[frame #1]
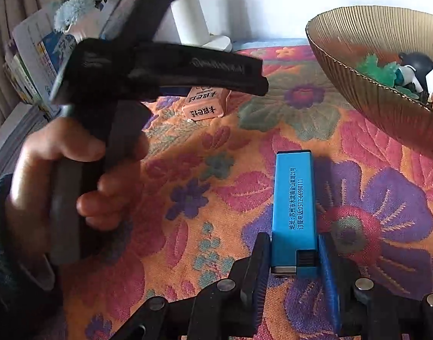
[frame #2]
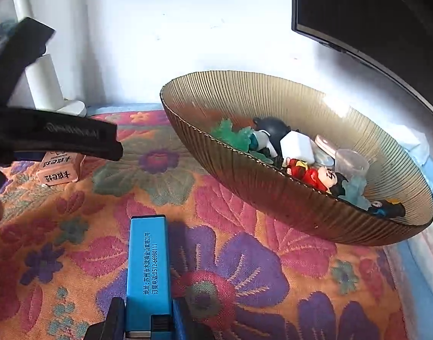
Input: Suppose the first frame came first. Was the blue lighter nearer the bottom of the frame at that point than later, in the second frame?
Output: No
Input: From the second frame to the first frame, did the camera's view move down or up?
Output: Down
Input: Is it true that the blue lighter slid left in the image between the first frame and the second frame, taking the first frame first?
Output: Yes
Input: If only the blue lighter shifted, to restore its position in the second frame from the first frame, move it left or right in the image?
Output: Left
